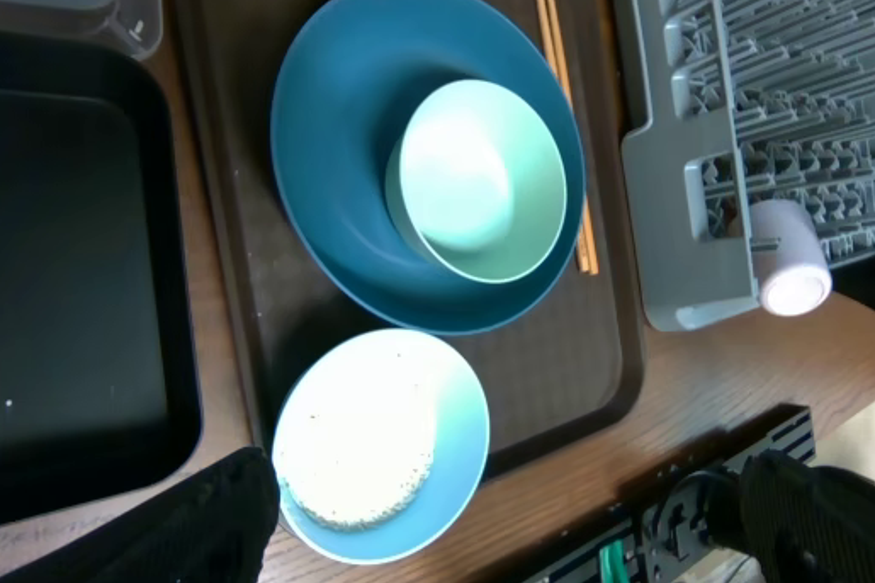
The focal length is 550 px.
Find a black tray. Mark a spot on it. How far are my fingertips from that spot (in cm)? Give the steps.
Where the fingertips would meet: at (504, 479), depth ≈ 9.5 cm
Black tray: at (80, 384), depth ≈ 24.6 cm
Ahead = object depth - fingertip depth = 24.6 - 9.5 = 15.1 cm
Right of the fingertips ≈ -19.2 cm
Down from the fingertips ≈ 1.2 cm
Total distance = sqrt(ahead^2 + right^2 + down^2) = sqrt(15.1^2 + (-19.2)^2 + 1.2^2) = 24.5 cm
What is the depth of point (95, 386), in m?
0.25
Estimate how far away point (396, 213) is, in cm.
31.4
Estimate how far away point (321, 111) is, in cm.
30.0
